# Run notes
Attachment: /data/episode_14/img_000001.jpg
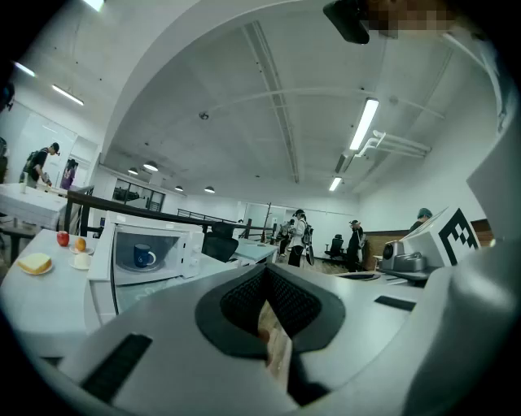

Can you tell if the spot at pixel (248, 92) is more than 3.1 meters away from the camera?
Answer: Nope.
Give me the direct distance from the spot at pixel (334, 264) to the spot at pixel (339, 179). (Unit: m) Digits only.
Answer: 3.19
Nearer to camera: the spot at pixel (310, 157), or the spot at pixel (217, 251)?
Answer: spot at pixel (217, 251)
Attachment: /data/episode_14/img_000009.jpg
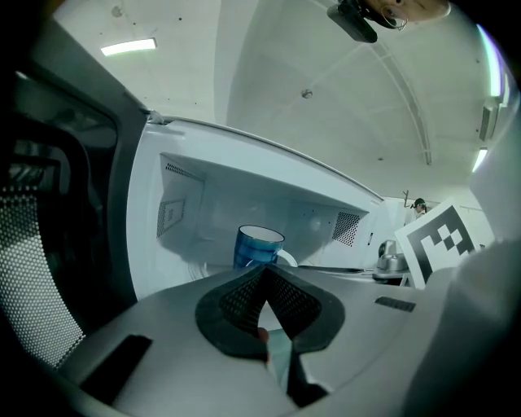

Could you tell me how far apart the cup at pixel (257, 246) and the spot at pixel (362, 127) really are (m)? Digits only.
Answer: 4.13
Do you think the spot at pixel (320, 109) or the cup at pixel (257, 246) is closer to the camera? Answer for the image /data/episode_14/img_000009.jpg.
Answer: cup at pixel (257, 246)
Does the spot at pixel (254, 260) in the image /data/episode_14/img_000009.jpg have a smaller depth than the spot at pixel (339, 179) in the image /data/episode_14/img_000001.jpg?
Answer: Yep.
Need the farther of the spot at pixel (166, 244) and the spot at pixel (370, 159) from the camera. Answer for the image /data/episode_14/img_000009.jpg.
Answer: spot at pixel (370, 159)
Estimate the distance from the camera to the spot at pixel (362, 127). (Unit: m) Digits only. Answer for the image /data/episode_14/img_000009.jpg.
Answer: 2.43
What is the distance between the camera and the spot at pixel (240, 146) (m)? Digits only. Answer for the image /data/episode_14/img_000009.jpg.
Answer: 0.10
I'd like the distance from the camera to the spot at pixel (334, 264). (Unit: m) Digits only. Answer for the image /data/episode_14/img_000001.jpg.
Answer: 4.10
